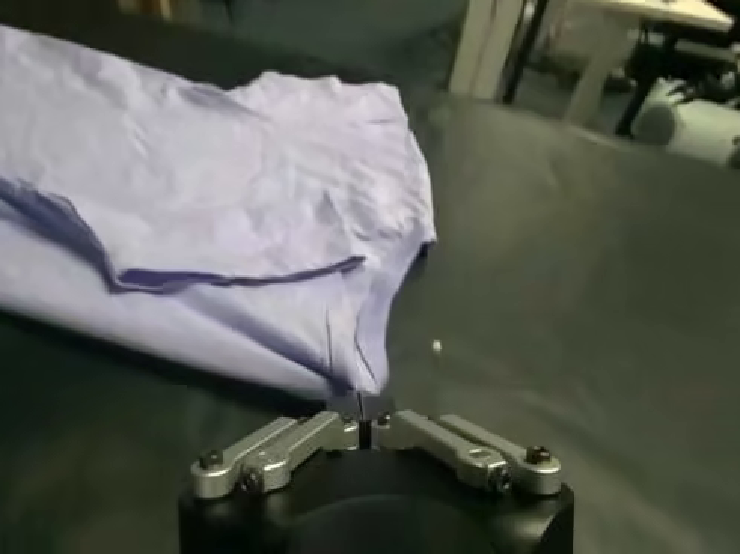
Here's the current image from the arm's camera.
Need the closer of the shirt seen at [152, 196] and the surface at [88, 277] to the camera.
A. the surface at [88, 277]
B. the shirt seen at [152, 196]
A
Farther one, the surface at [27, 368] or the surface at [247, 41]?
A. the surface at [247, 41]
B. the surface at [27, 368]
A
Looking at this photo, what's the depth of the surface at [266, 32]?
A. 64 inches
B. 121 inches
B
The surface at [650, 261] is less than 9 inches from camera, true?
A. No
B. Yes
A
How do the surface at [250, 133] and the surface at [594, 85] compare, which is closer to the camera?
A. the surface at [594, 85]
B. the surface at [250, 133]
B
